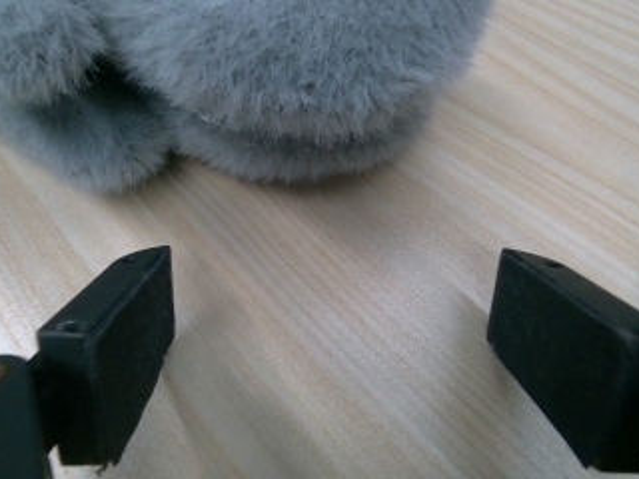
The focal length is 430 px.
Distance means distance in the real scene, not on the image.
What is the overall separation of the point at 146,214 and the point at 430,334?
0.083 metres

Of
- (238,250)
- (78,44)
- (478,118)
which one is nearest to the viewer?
(78,44)

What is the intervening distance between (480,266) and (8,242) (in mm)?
129

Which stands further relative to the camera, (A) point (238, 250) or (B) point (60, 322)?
(A) point (238, 250)

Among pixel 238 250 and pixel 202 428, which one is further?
pixel 238 250

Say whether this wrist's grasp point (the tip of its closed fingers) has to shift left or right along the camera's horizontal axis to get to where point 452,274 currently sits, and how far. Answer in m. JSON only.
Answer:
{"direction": "right", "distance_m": 0.034}

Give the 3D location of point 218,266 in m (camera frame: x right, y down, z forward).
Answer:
(-0.027, 0.007, 0.114)

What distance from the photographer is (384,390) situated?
101mm

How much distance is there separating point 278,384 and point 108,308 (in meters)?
0.049

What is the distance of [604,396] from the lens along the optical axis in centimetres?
6.3

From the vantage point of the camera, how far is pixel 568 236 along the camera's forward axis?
12.2cm

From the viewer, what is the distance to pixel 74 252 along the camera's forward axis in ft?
0.374

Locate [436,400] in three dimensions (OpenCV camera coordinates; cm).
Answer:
(2.6, 3.7, 10.1)

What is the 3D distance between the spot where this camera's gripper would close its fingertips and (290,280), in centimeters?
0.9

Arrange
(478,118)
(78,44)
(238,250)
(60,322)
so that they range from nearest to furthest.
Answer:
(60,322) → (78,44) → (238,250) → (478,118)

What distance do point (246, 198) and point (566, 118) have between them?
104 millimetres

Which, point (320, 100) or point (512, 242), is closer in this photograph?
point (320, 100)

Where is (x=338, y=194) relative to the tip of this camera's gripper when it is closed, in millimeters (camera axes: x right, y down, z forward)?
(5, -21, 13)

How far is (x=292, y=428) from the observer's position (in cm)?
9.6

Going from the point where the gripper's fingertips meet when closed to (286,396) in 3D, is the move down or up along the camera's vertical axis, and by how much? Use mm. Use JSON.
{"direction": "down", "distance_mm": 28}

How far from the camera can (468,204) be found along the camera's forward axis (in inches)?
4.95

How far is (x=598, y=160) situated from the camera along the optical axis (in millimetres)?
135

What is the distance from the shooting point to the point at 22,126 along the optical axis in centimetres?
10.1

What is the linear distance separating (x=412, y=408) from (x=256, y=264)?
5.1cm

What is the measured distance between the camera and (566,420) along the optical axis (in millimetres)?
71

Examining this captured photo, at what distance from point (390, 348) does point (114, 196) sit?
0.288 ft

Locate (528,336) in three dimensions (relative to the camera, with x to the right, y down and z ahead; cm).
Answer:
(3.7, 1.7, 8.0)
